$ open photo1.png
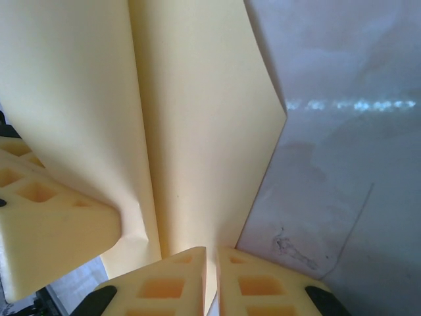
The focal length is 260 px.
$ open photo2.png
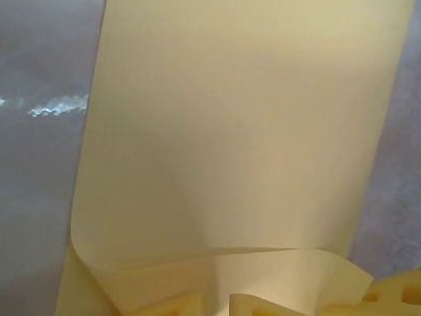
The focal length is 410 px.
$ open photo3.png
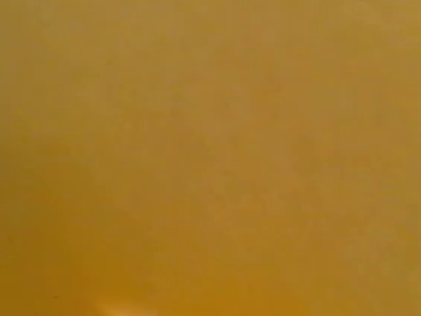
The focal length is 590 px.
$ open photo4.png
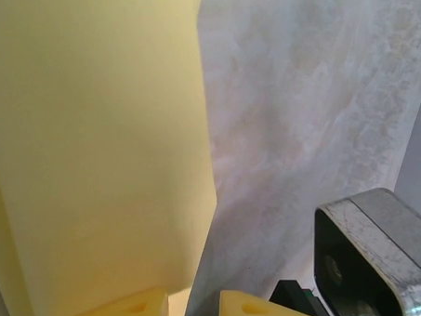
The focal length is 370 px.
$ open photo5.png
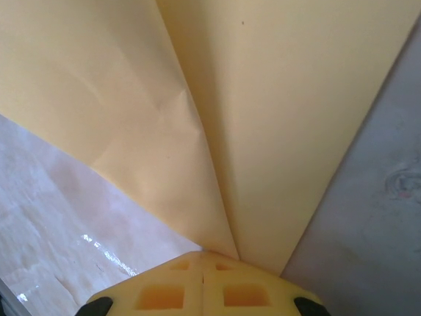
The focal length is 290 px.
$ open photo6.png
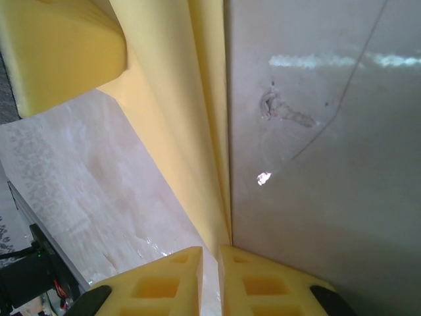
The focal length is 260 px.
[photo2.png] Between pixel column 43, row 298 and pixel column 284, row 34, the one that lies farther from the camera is pixel column 284, row 34.
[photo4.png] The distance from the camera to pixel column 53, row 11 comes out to 0.07m.
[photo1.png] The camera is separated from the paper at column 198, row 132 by 0.08m.
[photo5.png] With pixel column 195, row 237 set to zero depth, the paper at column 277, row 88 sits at -0.03m.
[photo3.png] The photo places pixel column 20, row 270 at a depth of 0.07m.
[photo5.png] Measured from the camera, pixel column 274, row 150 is 0.07m away.
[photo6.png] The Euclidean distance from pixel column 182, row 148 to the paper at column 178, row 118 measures 0.01m.
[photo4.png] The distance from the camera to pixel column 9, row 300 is 0.08m.
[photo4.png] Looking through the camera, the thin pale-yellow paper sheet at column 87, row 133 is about 0.08m away.
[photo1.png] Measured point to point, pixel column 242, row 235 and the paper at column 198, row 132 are 0.04m apart.
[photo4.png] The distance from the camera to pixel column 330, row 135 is 0.22m.
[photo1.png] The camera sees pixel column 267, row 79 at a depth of 0.07m.
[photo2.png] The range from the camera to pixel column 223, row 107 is 0.09m.
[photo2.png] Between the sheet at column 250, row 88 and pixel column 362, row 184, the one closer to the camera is the sheet at column 250, row 88.
